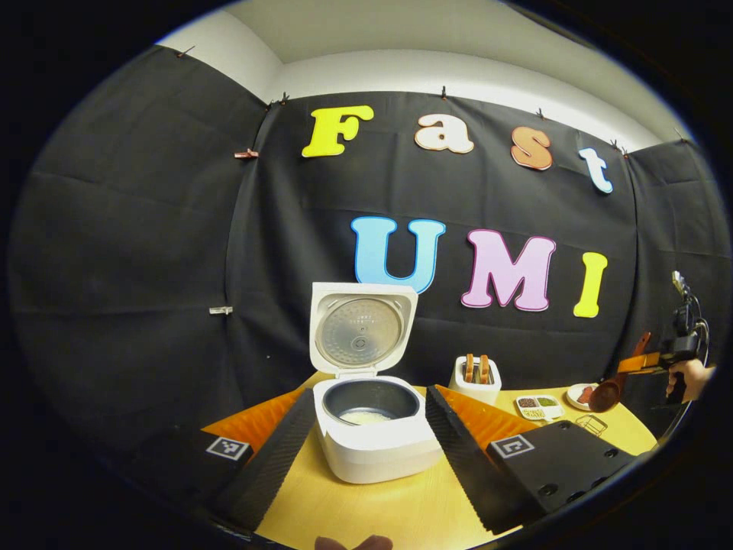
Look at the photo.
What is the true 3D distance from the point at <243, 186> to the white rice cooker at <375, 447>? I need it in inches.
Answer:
Straight line: 42.4 in.
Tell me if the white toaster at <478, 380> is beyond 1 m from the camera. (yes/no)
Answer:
No.
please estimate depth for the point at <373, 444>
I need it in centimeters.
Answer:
About 27.2 cm from the camera.
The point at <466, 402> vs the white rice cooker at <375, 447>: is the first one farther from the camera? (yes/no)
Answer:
No.
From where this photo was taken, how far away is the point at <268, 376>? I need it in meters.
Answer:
The point at <268, 376> sits about 0.910 m away.
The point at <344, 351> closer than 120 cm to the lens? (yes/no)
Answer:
Yes.
